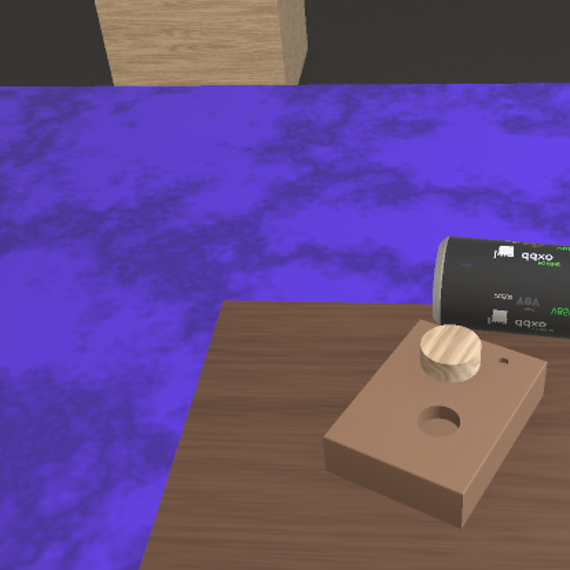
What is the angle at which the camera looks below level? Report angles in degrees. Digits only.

37

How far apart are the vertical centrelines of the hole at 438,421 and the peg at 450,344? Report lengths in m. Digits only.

0.04

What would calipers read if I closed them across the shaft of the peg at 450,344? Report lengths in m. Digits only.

0.03

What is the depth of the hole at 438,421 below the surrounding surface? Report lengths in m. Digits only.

0.01

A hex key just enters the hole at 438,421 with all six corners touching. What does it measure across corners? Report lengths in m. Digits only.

0.02

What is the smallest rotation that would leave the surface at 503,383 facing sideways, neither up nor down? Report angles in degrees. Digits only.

90

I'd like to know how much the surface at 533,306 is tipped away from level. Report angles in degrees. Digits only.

74

